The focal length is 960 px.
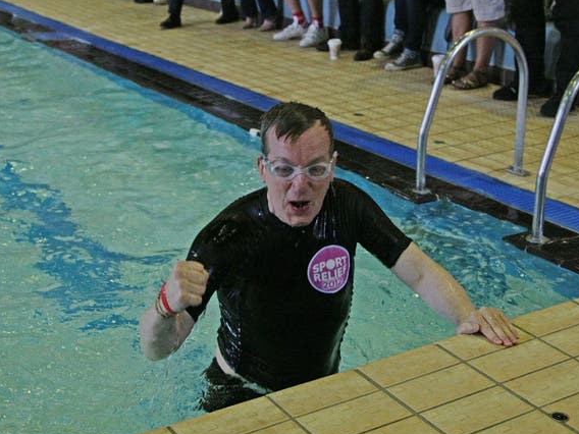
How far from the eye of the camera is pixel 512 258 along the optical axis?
15.0 feet

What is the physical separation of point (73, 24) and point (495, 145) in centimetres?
619

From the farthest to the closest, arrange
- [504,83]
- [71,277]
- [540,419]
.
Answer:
[504,83] > [71,277] > [540,419]

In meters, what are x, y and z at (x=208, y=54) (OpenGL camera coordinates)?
(-0.76, 1.53, -9.00)

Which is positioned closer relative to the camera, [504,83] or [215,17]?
[504,83]

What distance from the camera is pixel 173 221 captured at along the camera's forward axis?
17.8 feet

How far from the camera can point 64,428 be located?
3608mm

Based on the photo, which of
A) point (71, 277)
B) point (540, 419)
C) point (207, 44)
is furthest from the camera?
point (207, 44)

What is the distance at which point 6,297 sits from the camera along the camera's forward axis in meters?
4.56

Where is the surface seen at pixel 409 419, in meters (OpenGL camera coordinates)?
(0.28, -0.48, -2.26)

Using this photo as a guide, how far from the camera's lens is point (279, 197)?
8.52ft

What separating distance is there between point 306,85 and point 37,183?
2.60 meters

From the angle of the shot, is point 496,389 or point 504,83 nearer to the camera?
point 496,389

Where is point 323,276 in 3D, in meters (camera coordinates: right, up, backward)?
(0.10, -0.17, -2.72)

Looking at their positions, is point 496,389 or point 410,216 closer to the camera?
point 496,389

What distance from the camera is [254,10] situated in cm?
1045

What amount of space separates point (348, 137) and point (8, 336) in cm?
282

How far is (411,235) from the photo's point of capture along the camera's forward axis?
4.99 metres

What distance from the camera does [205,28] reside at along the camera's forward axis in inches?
416

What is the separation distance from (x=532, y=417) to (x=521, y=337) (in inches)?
18.1

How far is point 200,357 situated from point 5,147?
124 inches

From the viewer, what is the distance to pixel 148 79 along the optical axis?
8077 millimetres

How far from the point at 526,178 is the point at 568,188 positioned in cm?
28
